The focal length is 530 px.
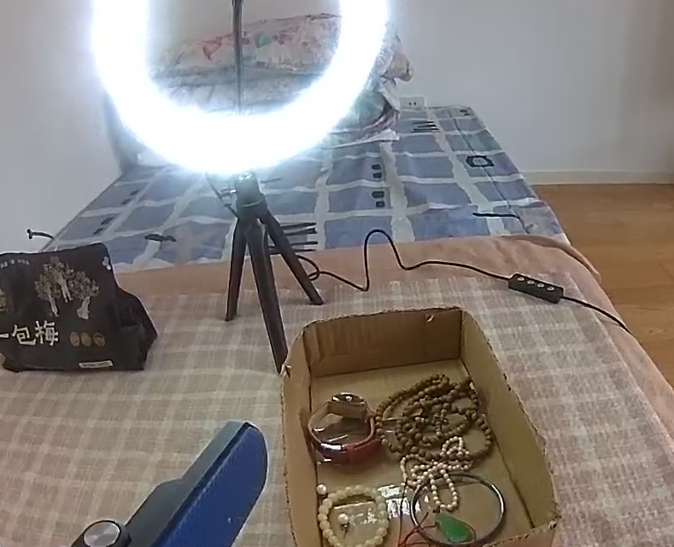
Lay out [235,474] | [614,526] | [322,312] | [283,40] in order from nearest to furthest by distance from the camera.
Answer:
[235,474]
[614,526]
[322,312]
[283,40]

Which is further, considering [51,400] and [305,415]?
[51,400]

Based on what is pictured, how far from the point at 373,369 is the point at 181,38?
151.1 centimetres

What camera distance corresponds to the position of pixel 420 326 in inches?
20.02

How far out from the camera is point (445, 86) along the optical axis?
66.96 inches

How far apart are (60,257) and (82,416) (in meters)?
0.168

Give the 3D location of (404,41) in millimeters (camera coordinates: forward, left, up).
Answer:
(1630, -192, 774)

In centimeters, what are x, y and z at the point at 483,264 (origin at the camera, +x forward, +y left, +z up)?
(69.1, -19.7, 1.2)

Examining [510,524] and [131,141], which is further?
[131,141]

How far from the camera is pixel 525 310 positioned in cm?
58.8

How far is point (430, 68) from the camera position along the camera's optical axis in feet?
5.496

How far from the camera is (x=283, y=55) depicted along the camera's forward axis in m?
1.187

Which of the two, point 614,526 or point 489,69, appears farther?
point 489,69

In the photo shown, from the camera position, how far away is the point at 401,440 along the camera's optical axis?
423mm

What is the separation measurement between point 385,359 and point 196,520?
444 millimetres

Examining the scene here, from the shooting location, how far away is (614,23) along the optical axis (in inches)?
59.53

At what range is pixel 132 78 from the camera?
43.4 cm

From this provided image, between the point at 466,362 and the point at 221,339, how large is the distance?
288 millimetres

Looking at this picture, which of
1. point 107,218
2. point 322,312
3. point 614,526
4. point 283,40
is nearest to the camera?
point 614,526

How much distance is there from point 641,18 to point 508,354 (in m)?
1.641

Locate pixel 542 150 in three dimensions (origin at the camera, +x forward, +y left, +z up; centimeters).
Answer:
(178.0, -73.8, 45.7)

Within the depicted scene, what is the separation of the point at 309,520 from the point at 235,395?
0.198 meters

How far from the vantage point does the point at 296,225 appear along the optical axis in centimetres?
91.4
